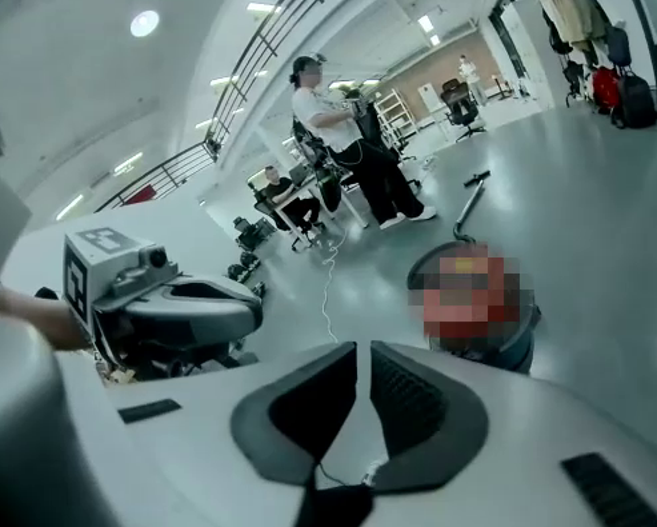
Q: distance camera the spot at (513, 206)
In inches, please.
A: 36.4 inches
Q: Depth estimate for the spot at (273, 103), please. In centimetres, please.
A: 329.5 centimetres
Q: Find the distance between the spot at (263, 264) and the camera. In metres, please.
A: 4.204 metres
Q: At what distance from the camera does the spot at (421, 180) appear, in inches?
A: 84.1 inches
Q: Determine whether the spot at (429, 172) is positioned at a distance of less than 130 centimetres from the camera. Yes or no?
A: No
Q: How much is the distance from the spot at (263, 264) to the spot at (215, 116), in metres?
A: 4.291 metres
